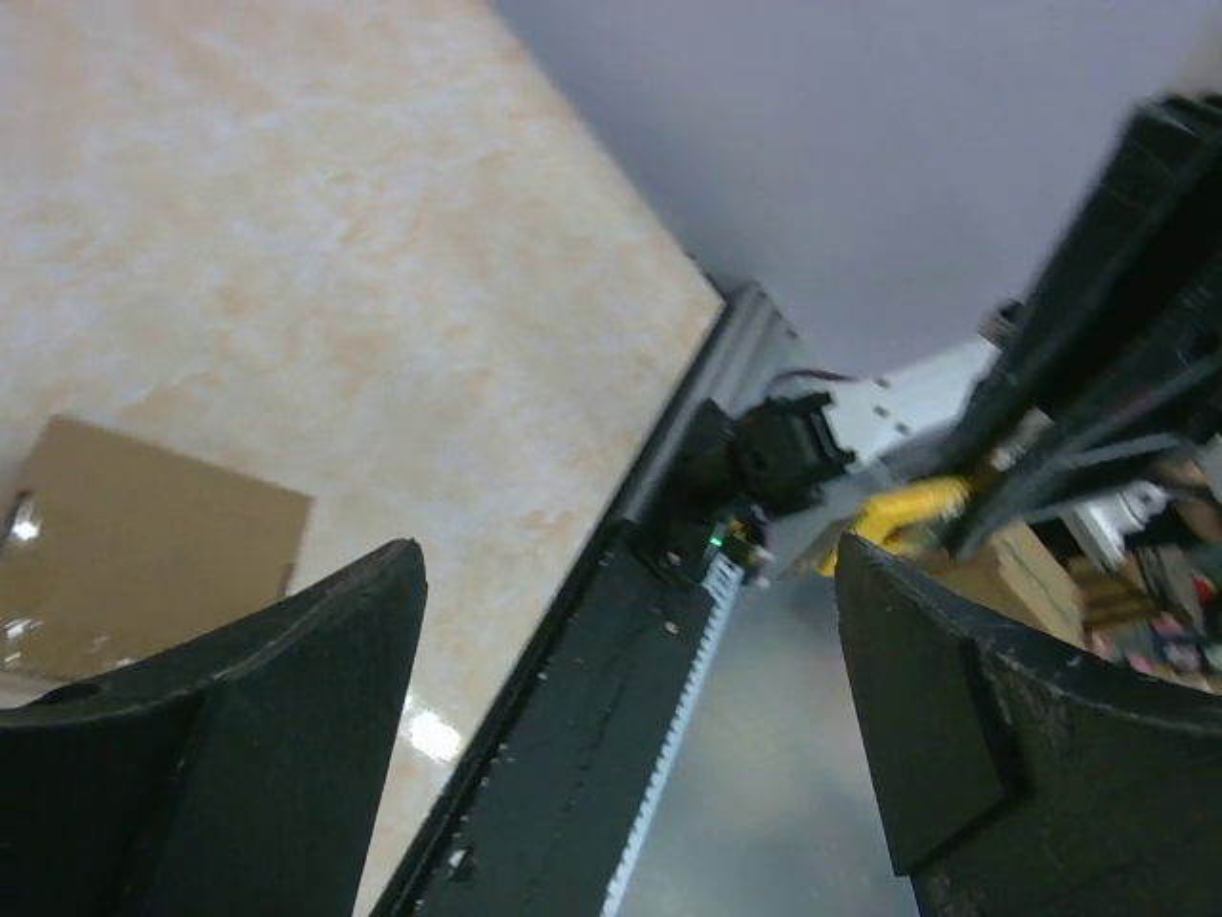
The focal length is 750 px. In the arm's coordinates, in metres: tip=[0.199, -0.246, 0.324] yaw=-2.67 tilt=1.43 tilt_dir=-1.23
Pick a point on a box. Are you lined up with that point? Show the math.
Box: at (142, 545)
Going straight down, the gripper lands at: (211, 734)
Offset right in the picture ≈ -0.059 m
Offset up in the picture ≈ 0.061 m
Picture right, in the arm's axes = (cos(yaw), sin(yaw)) = (cos(-2.67), sin(-2.67)) = (-0.891, -0.454)
Picture up, in the arm's axes = (-sin(yaw), cos(yaw)) = (0.454, -0.891)
Move = offset right * picture right + offset up * picture up = -0.059 * (-0.891, -0.454) + 0.061 * (0.454, -0.891) = (0.080, -0.028) m
Target = tip + move = (0.199, -0.246) + (0.080, -0.028) = (0.279, -0.274) m
Distance to move = sqrt(0.080^2 + (-0.028)^2) = 0.085 m
Lined up (within 0.02 m)? 0.085 >= 0.02, so no
